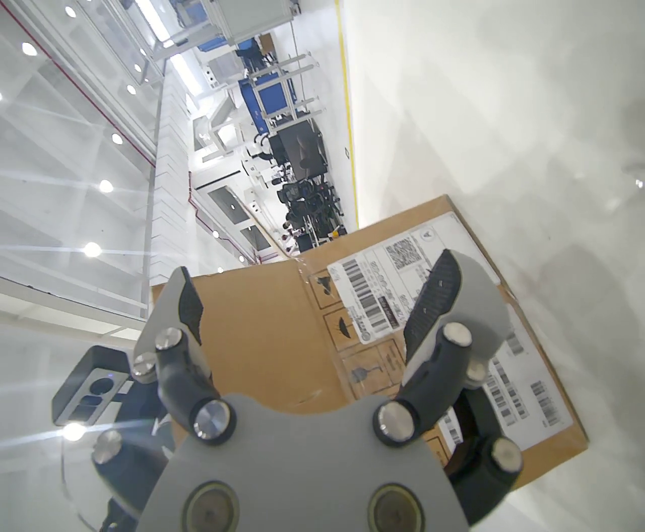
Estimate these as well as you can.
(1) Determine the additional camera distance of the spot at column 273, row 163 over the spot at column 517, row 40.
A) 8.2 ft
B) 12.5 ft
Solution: B
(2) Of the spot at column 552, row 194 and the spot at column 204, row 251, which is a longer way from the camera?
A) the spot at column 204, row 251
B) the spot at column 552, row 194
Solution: A
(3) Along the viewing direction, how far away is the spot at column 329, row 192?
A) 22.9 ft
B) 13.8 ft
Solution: B
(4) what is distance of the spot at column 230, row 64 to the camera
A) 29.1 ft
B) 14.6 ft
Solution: B
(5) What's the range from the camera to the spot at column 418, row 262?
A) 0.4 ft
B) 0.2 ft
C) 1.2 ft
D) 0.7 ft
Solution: D
